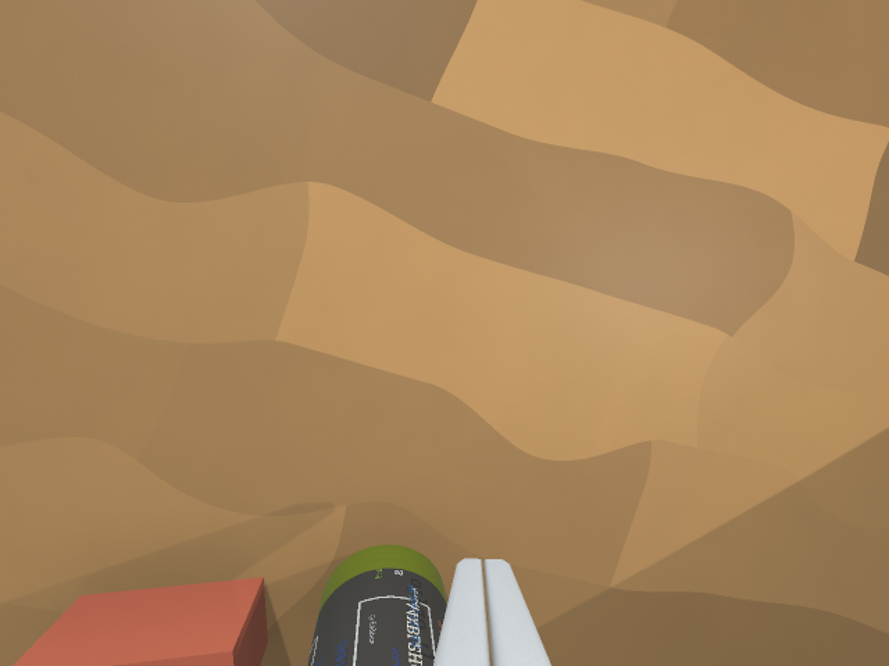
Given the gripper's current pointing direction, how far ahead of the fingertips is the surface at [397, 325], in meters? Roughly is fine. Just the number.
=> 0.07
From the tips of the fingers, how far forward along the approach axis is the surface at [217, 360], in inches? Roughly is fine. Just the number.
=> 2
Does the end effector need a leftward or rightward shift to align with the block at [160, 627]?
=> left
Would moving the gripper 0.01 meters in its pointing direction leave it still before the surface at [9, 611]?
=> yes
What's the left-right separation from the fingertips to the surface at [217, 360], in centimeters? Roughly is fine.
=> left: 10
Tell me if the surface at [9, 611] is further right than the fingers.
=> no
